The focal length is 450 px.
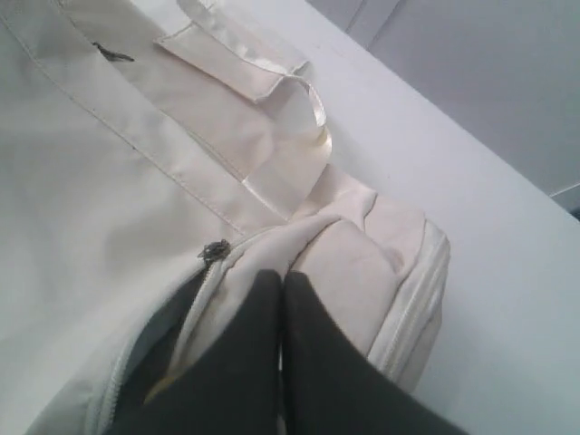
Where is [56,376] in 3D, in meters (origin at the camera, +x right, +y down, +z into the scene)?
(-0.105, 0.081, 0.205)

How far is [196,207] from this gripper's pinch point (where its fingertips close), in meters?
0.16

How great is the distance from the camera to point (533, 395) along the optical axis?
390 mm

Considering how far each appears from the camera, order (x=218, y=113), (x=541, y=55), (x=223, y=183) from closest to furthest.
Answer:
(x=223, y=183)
(x=218, y=113)
(x=541, y=55)

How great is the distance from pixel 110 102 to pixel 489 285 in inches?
14.15

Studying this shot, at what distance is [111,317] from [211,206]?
0.266 feet

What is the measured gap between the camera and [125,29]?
393 millimetres

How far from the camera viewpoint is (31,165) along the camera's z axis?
0.823 ft

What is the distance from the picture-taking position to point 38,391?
7.93 inches

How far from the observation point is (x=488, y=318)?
40.7 centimetres

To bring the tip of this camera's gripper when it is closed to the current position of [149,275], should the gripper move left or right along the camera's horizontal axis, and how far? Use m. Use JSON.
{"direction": "left", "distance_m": 0.074}

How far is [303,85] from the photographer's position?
0.45 m

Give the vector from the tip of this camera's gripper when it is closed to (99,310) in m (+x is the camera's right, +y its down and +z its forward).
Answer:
(-0.094, 0.024, 0.105)

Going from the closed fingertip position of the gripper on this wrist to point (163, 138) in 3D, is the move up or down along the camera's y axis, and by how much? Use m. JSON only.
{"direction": "up", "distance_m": 0.069}

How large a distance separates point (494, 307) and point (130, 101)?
0.35m

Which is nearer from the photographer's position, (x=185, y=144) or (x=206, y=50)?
(x=185, y=144)

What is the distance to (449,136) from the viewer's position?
47.7 cm

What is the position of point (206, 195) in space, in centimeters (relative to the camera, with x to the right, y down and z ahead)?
(-5.0, -0.2, 26.8)

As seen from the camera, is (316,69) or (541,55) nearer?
(316,69)

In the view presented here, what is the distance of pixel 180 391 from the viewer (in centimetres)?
6.8

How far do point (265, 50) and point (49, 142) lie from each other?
25.5 centimetres

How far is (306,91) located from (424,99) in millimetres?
136

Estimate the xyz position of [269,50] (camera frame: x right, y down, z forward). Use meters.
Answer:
(-0.020, -0.150, 0.455)

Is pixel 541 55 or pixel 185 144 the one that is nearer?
pixel 185 144

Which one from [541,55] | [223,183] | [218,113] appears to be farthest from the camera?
[541,55]

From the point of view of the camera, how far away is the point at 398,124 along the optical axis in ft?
1.53

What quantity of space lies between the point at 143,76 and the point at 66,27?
8.8 centimetres
